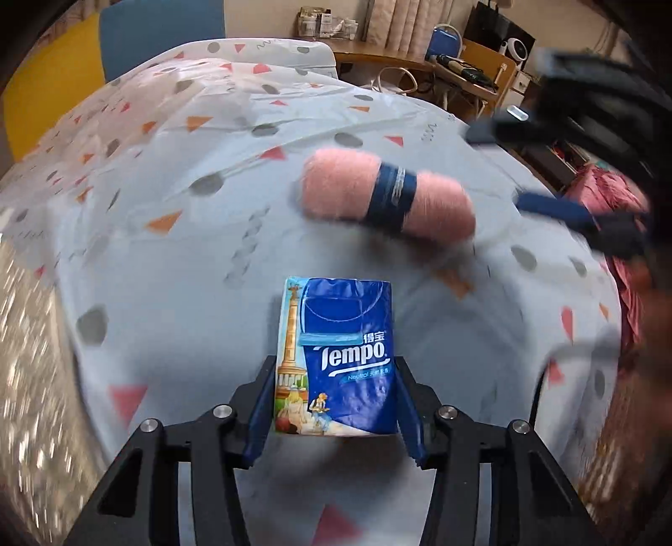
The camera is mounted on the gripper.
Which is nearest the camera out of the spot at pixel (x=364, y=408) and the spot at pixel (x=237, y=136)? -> The spot at pixel (x=364, y=408).
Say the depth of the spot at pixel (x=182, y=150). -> ~7.7 inches.
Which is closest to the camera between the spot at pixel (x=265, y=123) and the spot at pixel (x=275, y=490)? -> The spot at pixel (x=275, y=490).
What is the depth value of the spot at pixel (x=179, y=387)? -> ~4.5 inches.
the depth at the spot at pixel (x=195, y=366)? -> ~4.8 inches.
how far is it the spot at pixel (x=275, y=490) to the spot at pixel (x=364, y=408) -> ~2.5 inches.
